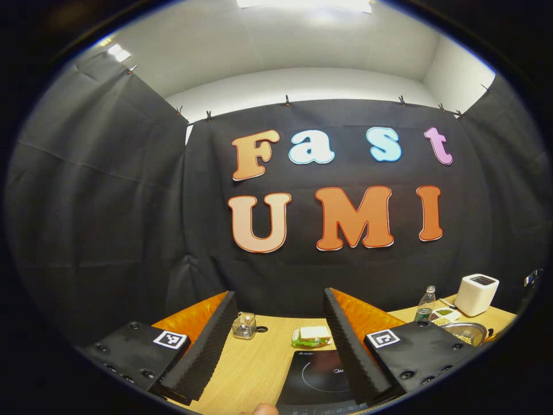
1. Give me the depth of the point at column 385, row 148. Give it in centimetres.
78.9
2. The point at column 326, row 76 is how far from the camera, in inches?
46.8
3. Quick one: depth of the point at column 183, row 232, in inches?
34.6
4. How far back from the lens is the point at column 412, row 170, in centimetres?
73.9
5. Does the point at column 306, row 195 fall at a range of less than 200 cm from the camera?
yes
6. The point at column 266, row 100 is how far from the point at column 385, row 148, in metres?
0.844
